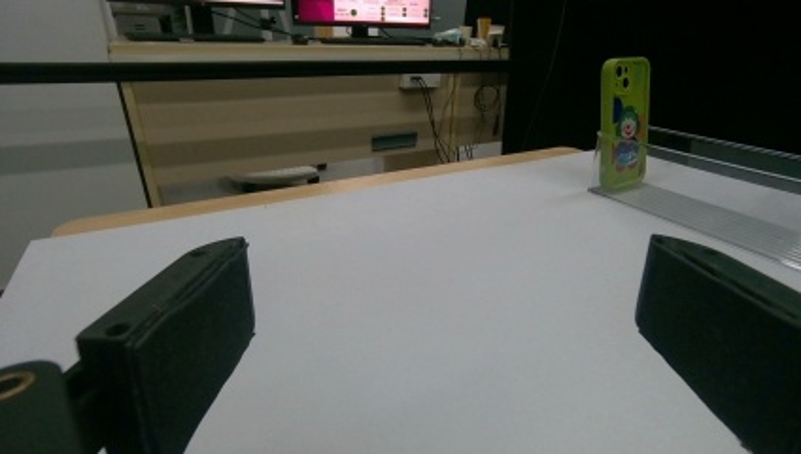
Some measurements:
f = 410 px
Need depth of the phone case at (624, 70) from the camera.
about 46.2 centimeters

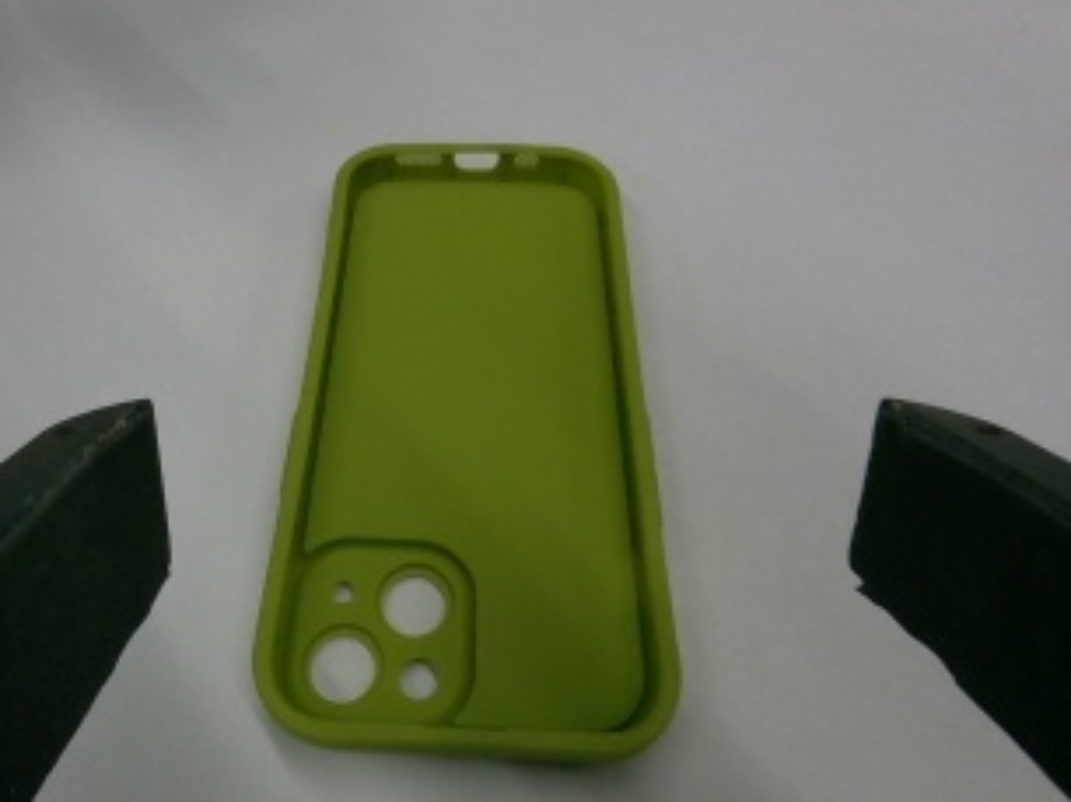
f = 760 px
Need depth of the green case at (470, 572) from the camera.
about 15.8 centimeters

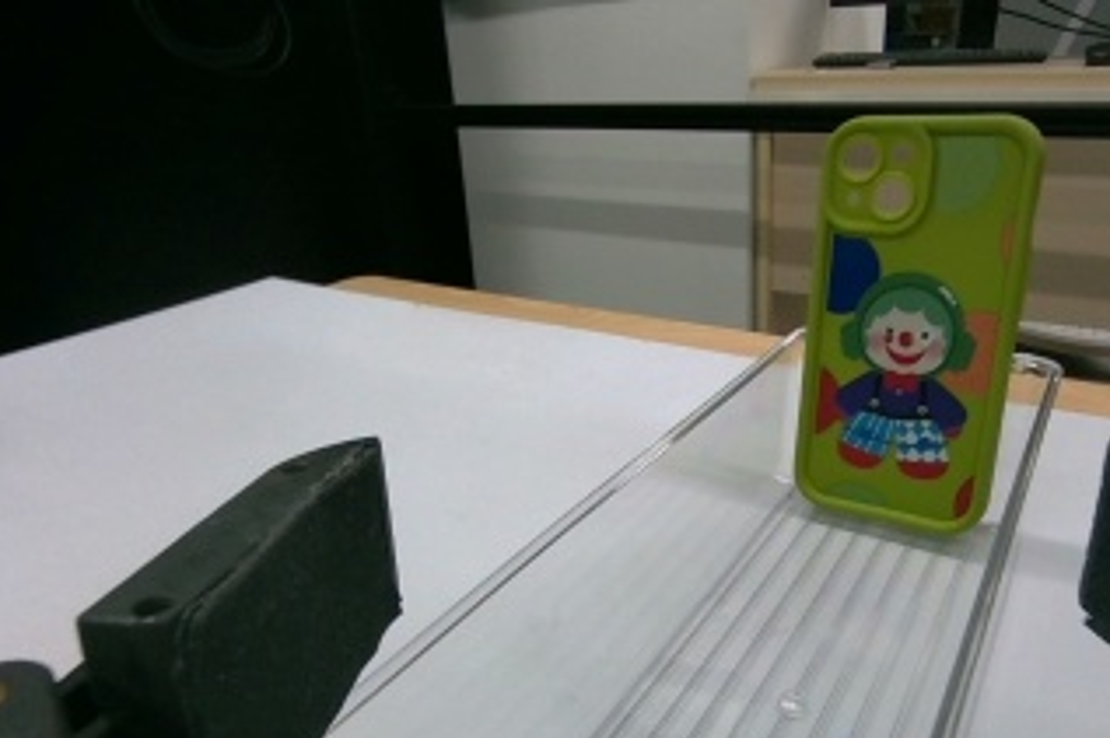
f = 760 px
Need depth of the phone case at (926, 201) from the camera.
about 26.6 centimeters

